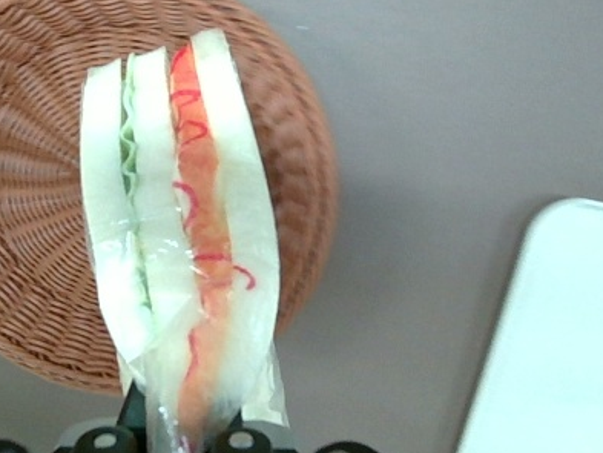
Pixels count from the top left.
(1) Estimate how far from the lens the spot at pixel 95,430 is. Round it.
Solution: 5 in.
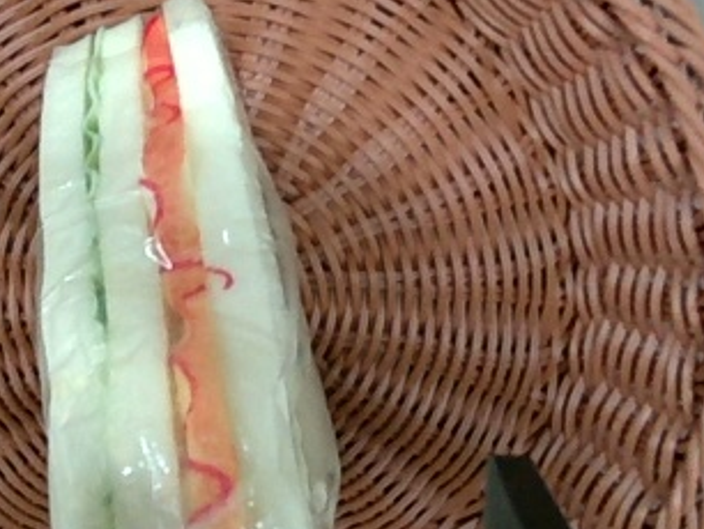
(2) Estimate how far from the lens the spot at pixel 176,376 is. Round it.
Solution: 7 in.
